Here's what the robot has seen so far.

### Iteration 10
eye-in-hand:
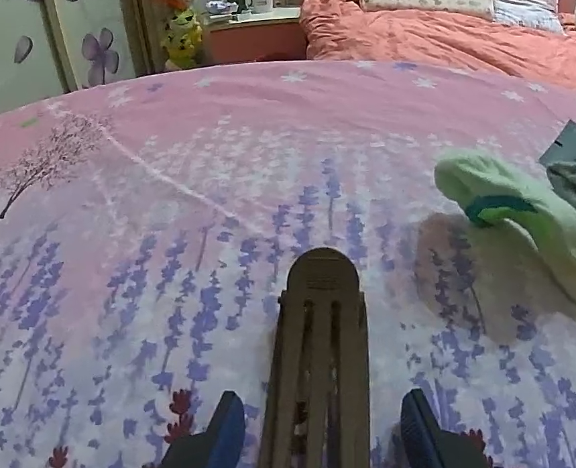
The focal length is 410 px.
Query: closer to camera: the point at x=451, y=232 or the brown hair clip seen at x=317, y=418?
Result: The brown hair clip seen at x=317, y=418.
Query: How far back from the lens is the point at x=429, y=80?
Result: 32.3 cm.
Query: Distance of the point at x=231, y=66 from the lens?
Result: 36.7 cm.

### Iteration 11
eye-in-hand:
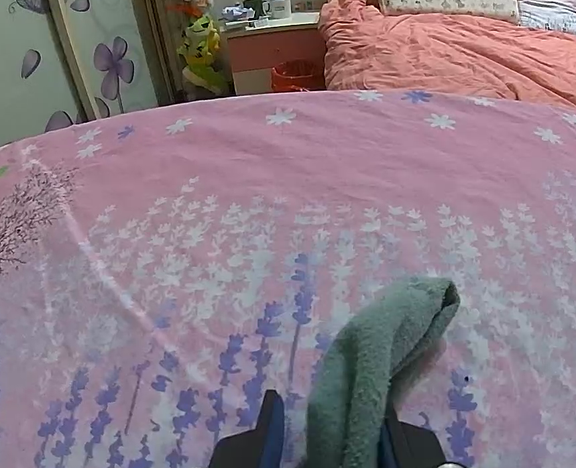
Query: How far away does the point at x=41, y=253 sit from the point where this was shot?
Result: 20.7 cm.
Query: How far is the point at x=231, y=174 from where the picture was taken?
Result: 23.4 cm.
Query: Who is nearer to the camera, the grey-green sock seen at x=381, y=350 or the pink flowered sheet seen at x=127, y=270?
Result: The grey-green sock.
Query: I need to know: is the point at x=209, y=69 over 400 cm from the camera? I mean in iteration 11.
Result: No.
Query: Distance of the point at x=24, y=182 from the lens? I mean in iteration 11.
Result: 27.9 cm.
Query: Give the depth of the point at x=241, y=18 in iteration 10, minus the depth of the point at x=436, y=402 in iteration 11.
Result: 162.4 cm.
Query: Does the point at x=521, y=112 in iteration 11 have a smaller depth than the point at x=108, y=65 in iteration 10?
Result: Yes.
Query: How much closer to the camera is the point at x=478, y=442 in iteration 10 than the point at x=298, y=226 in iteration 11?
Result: 8.5 cm.
